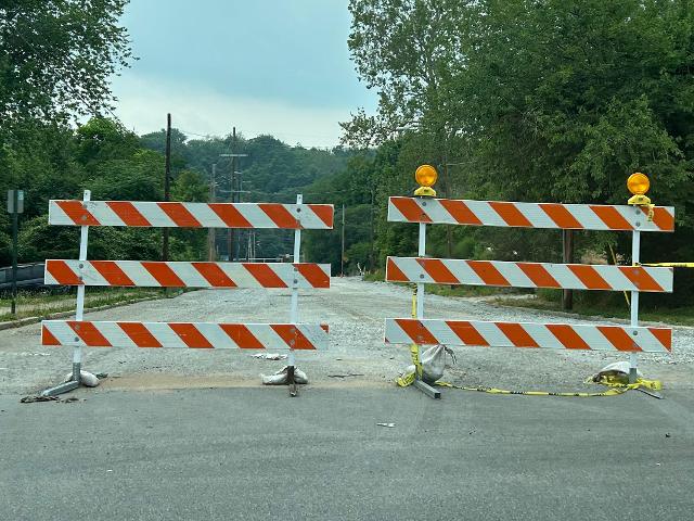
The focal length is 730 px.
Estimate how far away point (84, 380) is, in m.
7.102
